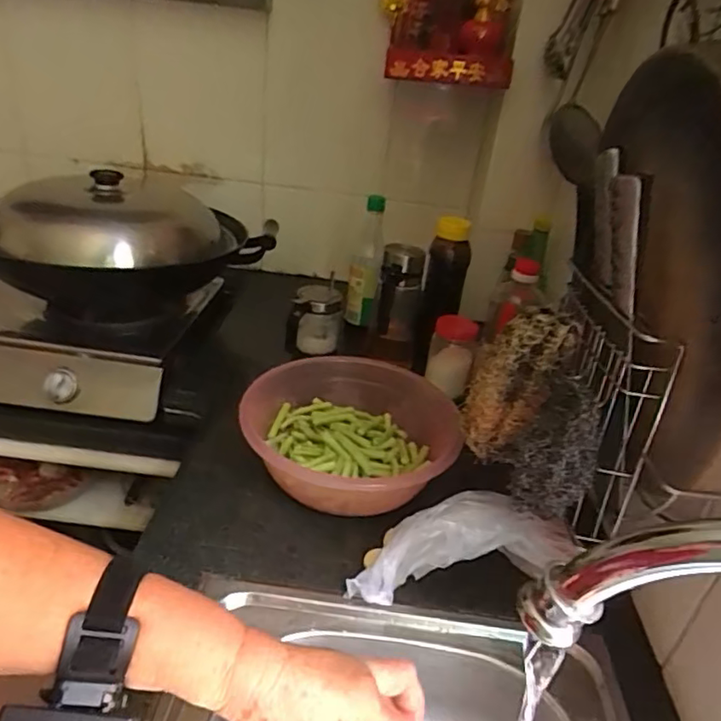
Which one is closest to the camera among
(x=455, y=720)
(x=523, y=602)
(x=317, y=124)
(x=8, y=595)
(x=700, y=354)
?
(x=523, y=602)

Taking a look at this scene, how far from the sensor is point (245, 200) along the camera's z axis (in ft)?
3.952

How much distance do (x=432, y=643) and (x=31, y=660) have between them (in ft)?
1.176

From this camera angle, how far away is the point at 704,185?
1.296ft

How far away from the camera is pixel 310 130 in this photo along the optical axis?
1360 mm

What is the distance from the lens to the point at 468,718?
553 mm

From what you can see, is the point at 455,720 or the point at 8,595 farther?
the point at 455,720

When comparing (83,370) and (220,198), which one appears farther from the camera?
(220,198)

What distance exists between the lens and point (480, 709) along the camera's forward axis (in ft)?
1.796

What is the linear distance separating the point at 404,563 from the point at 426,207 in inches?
31.10

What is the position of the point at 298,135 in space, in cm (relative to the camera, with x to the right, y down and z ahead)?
(-15.0, -54.3, 139.7)

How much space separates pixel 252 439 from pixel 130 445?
1.340 ft

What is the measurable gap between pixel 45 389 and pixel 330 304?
455 millimetres

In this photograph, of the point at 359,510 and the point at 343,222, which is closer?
the point at 359,510

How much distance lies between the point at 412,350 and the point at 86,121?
83.2 centimetres

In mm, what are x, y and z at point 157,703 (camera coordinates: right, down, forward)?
(-159, 268, 452)

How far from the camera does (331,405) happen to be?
0.773 m

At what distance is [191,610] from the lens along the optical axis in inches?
13.11

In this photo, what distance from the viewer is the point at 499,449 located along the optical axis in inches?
21.77

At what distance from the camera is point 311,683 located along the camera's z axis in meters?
0.333

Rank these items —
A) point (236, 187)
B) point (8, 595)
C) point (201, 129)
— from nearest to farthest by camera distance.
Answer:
point (8, 595) < point (236, 187) < point (201, 129)

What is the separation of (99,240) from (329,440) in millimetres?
481

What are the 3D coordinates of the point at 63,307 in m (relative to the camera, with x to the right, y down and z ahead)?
(-0.491, -0.088, 0.954)
